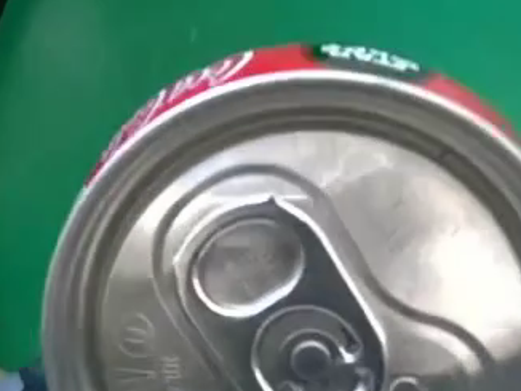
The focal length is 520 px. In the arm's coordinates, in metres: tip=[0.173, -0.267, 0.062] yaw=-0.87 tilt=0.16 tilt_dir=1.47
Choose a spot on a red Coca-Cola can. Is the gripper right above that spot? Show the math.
Red Coca-Cola can: at (322, 305)
Where the gripper would land: (301, 328)
Offset right in the image ≈ 0.004 m
Offset up in the image ≈ 0.022 m
Image right, in the arm's axes = (cos(yaw), sin(yaw)) = (cos(-0.87), sin(-0.87)) = (0.645, -0.764)
Image up, in the arm's axes = (-sin(yaw), cos(yaw)) = (0.764, 0.645)
Move = offset right × image right + offset up × image up = 0.004 × (0.645, -0.764) + 0.022 × (0.764, 0.645) = (0.019, 0.011) m
Target = tip + move = (0.173, -0.267) + (0.019, 0.011) = (0.192, -0.256) m
Distance to move = √(0.019² + 0.011²) = 0.022 m
Lined up (within 0.02 m)? 0.022 ≥ 0.02, so no
